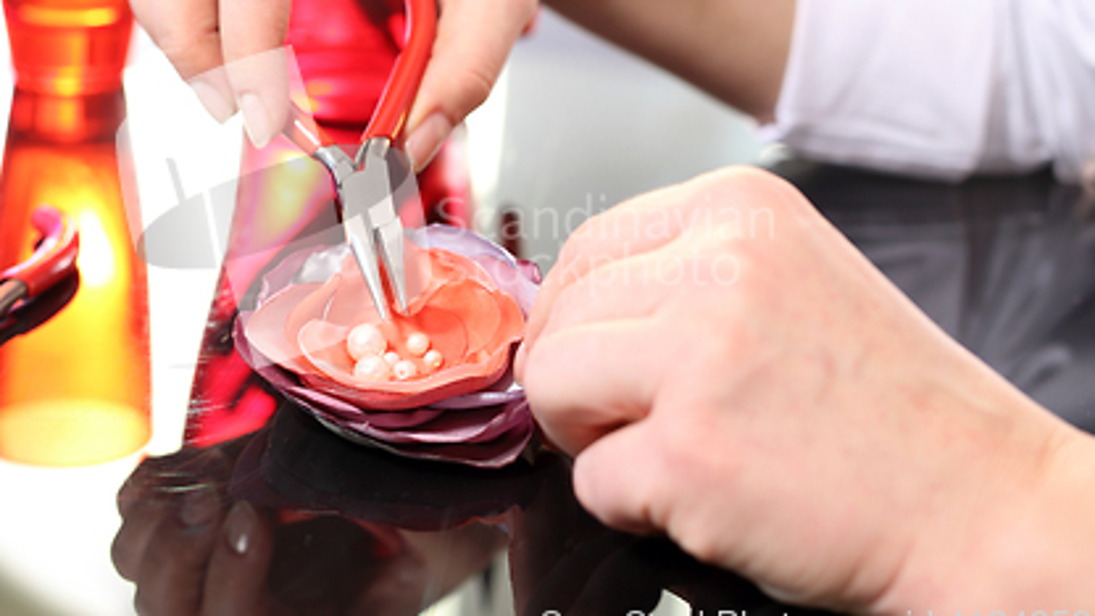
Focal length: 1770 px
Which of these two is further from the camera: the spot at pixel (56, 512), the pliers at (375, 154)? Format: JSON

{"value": "pliers at (375, 154)"}

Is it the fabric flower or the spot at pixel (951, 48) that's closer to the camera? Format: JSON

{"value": "fabric flower"}

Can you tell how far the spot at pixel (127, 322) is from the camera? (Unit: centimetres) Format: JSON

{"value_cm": 56.3}

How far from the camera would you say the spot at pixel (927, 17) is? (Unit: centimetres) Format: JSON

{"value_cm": 78.0}

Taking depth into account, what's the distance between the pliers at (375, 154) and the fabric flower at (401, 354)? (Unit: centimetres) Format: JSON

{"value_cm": 7.9}

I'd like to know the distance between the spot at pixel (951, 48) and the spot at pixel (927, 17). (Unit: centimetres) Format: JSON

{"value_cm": 1.7}

